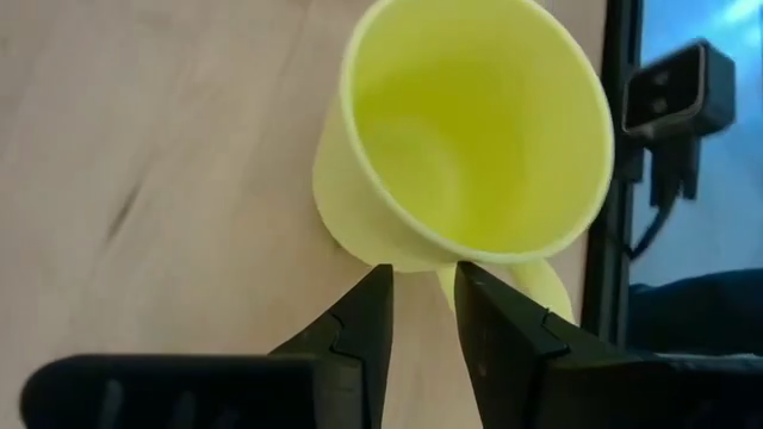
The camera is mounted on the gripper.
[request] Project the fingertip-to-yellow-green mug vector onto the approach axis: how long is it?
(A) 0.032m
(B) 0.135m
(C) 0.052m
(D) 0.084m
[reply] D
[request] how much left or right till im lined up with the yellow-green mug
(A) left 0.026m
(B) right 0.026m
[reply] B
